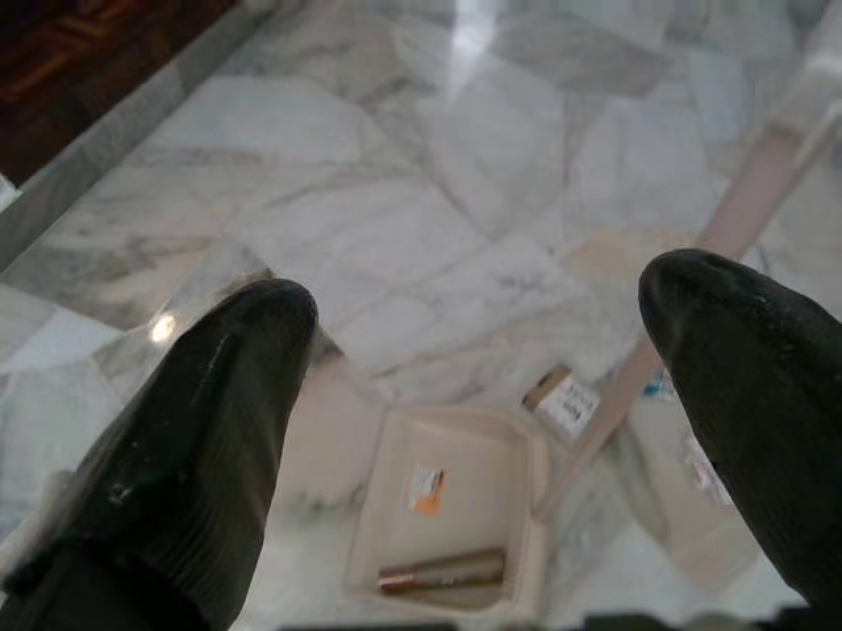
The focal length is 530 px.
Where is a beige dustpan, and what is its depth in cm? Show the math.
Position in the image: (492, 460)
Edge pixels: (364, 503), (535, 519)
Apparent span = sqrt((535 - 364)^2 + (519 - 503)^2) = 172 px
Physical span: about 24.3 cm
Depth = focal length * physical span / apparent span = 530 * 24.3 / 172 = 74.9 cm
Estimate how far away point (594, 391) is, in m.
0.842
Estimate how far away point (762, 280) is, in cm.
8.3
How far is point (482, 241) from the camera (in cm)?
103.8
